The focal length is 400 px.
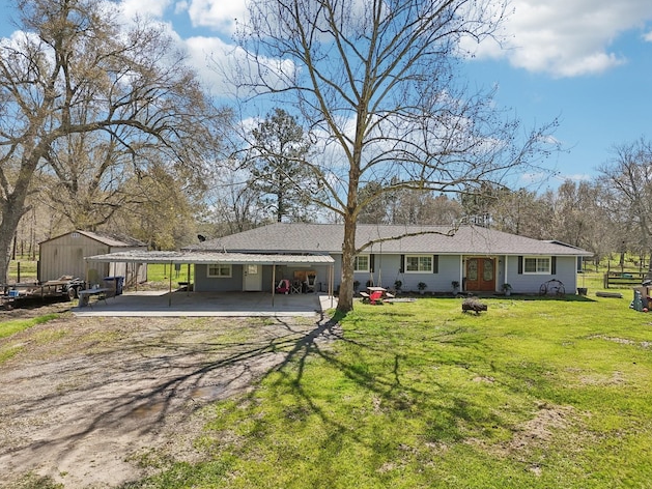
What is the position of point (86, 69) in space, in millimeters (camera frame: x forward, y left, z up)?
(15961, 9465, 6899)

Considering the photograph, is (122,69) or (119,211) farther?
(119,211)

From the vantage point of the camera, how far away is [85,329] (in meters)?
10.4

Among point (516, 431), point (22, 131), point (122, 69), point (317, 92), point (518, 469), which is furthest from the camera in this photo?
point (122, 69)

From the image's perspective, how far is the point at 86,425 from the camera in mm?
4859

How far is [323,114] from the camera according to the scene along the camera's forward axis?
12.5 meters

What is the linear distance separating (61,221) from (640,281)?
121 feet

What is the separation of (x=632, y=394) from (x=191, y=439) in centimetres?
630

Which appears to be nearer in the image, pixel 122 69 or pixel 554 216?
pixel 122 69

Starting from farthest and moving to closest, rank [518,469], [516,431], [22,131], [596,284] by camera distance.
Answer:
1. [596,284]
2. [22,131]
3. [516,431]
4. [518,469]

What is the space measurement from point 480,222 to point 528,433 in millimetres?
11040

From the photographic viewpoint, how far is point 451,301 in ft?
53.9

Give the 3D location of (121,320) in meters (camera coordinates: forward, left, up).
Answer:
(11.78, 5.97, -2.23)

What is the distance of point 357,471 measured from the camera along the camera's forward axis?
394 cm

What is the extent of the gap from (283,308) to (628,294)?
1779cm

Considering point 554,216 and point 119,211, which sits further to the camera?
point 554,216

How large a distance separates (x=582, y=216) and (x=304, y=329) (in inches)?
1457

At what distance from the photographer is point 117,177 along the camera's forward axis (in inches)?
969

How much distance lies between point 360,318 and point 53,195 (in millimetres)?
16765

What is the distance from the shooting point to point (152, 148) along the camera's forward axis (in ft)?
61.2

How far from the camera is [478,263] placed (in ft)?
63.9

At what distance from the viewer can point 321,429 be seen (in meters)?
4.84

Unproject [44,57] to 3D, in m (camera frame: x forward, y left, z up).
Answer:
(16.20, 11.31, 7.50)
